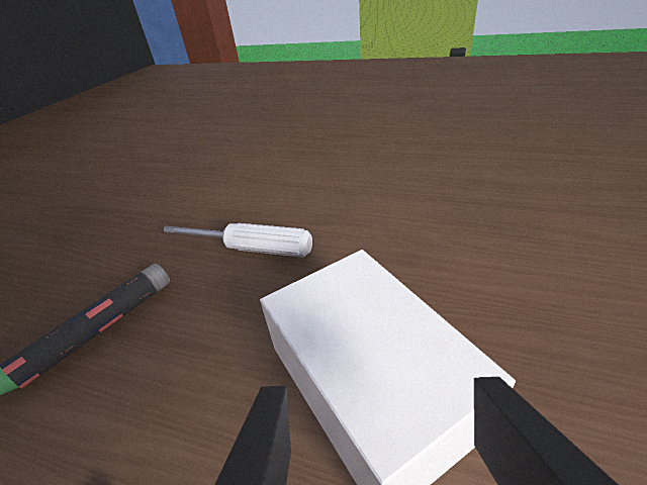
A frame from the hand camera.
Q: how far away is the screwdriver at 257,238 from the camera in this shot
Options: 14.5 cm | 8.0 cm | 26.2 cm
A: 26.2 cm
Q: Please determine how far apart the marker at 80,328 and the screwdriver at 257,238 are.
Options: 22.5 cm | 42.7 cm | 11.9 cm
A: 11.9 cm
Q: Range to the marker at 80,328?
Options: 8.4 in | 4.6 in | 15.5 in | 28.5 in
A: 8.4 in
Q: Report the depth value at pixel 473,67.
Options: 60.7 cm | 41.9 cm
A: 60.7 cm
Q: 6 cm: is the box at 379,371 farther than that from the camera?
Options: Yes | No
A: Yes
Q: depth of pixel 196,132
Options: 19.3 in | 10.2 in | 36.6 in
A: 19.3 in
